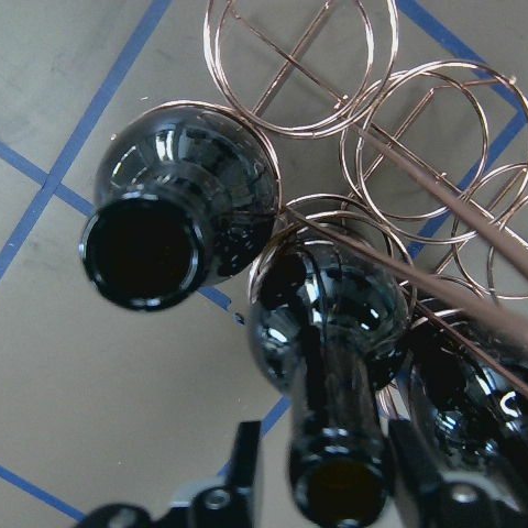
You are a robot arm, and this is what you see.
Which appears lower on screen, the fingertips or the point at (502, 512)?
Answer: The point at (502, 512) is lower in the picture.
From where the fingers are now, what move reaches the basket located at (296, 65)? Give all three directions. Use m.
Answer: It's 0.007 m to the left, 0.173 m up and 0.191 m forward.
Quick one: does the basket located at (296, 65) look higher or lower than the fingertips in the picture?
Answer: In the picture, the basket located at (296, 65) appears higher than the fingertips.
